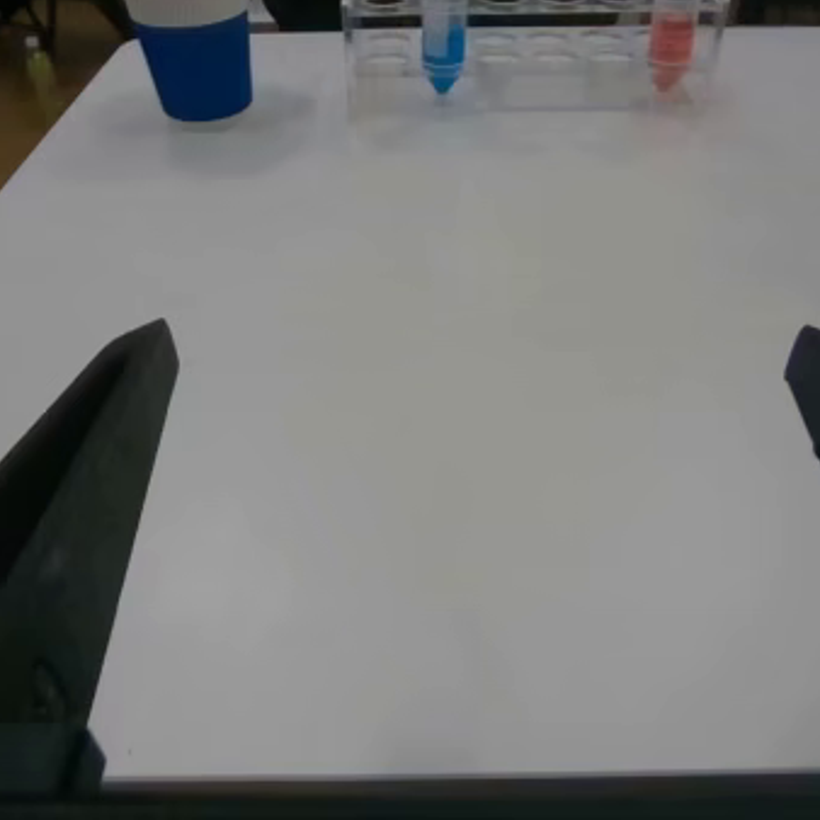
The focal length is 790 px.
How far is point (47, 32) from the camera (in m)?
2.516
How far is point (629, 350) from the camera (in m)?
0.340
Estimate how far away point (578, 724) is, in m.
0.221
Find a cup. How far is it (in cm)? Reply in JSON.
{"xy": [195, 88], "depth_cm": 48.2}
